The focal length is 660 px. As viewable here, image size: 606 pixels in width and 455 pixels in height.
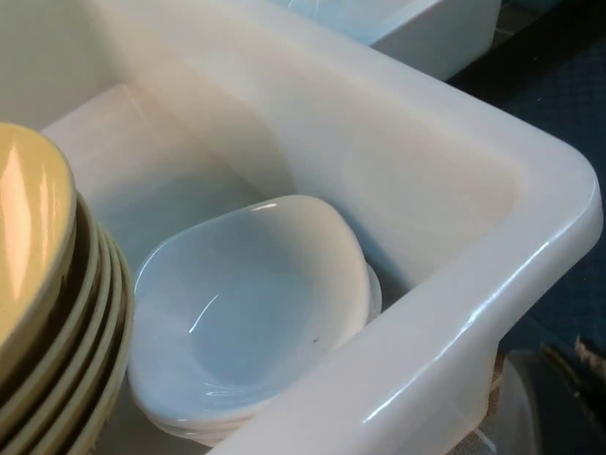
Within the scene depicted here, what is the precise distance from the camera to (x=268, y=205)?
367 millimetres

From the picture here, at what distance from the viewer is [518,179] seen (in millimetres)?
219

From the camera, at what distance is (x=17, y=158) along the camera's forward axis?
1.069 ft

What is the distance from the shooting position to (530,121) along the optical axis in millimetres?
451

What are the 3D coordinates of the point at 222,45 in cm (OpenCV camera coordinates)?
(-4.6, -10.4, 38.2)

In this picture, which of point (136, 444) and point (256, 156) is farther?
point (256, 156)

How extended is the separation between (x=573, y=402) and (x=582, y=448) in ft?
0.035

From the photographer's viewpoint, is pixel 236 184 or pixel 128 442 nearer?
pixel 128 442

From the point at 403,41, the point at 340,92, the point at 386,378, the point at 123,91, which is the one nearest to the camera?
the point at 386,378

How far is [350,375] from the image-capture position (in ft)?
0.612

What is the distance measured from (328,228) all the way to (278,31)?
0.334 ft

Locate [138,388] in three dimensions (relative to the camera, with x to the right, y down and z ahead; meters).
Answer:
(-0.075, 0.074, 0.305)

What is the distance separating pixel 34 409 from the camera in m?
0.246

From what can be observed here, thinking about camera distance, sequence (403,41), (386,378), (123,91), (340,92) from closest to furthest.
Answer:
(386,378) < (340,92) < (403,41) < (123,91)

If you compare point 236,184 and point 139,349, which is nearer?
point 139,349

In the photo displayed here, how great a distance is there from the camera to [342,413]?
180 millimetres

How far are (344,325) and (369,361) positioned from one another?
0.417 ft

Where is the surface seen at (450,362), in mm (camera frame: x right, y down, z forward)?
(40, 37, 182)

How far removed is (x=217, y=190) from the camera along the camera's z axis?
47.6 centimetres

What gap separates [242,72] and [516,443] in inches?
12.10

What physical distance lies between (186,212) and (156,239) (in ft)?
0.096

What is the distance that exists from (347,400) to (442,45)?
0.327 metres

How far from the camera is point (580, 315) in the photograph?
1.106 ft
